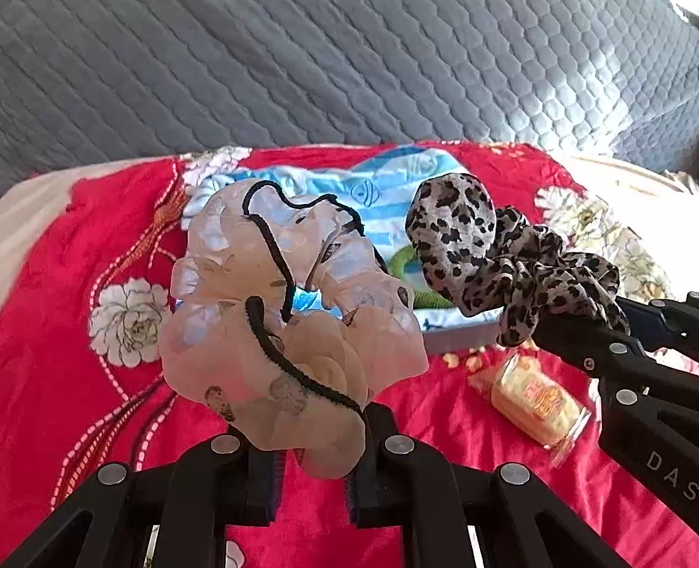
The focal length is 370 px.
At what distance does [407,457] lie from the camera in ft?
0.250

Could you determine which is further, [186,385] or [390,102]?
[390,102]

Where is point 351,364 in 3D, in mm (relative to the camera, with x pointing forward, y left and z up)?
(91, -1, -20)

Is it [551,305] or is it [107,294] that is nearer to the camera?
[551,305]

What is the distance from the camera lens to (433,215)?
14.6 centimetres

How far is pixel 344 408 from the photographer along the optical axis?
80 mm

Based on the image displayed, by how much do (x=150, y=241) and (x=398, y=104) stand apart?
1.555 feet

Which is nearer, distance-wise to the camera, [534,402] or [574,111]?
[534,402]

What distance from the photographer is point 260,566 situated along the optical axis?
0.588 feet

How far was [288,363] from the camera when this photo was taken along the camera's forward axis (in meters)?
0.079

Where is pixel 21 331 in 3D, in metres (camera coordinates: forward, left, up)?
(0.246, 0.304, -0.047)

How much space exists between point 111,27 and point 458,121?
0.644 meters

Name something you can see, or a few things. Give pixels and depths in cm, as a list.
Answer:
- wrapped yellow snack [534, 399]: 24.7 cm
- red floral bedspread [51, 375]: 23.3 cm
- grey quilted headboard cover [323, 31]: 50.6 cm

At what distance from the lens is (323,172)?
0.424 m

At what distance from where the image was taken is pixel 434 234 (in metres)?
0.143

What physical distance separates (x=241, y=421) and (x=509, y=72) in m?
0.771

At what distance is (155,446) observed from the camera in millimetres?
225

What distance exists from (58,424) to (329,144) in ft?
1.889
